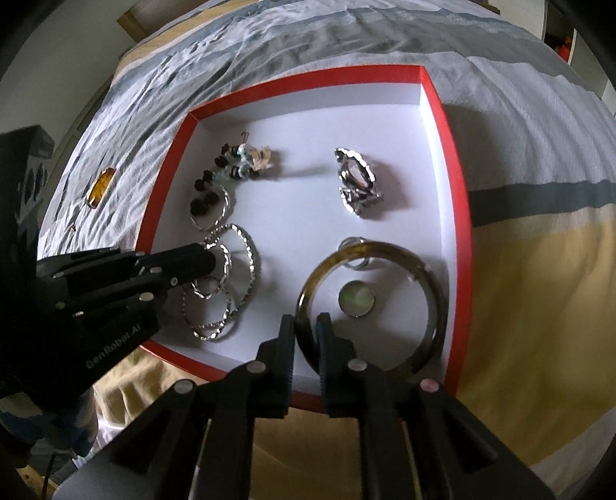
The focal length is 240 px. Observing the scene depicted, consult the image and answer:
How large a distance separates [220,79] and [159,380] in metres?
0.363

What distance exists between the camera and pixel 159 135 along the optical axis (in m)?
0.245

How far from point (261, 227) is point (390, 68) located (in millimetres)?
147

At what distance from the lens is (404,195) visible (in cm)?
12.9

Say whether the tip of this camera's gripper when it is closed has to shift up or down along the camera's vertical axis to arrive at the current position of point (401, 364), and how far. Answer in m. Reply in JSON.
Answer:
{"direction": "down", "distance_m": 0.018}

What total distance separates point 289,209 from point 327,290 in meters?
0.058

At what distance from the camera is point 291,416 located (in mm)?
112

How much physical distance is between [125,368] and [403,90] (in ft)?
1.080

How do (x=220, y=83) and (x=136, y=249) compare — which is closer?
(x=136, y=249)

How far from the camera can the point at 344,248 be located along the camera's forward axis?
0.382 ft

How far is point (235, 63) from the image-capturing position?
255 mm

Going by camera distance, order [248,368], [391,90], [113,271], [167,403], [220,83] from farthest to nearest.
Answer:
1. [220,83]
2. [391,90]
3. [113,271]
4. [248,368]
5. [167,403]

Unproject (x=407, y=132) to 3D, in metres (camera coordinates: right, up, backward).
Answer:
(0.073, 0.089, -0.138)

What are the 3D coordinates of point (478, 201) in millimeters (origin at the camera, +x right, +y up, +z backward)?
(105, 35, -111)

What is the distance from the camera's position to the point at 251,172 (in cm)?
16.1

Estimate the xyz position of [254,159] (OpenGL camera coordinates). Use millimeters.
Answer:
(-36, 72, -159)

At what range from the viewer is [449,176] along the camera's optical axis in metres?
0.100

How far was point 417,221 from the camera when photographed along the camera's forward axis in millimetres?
123

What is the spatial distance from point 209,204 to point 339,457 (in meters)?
0.198

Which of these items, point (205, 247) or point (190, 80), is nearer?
point (205, 247)

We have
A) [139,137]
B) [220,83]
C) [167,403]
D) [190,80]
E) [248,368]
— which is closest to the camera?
[167,403]

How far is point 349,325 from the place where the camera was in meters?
0.122

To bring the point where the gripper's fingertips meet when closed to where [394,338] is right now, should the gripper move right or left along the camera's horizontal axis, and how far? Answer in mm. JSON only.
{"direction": "right", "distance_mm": 46}

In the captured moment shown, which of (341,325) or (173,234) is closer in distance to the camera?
(341,325)

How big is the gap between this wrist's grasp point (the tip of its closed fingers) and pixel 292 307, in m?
0.013

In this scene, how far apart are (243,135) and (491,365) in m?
0.248

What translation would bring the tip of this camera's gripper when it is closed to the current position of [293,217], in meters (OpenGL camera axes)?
(-0.008, 0.063, -0.019)
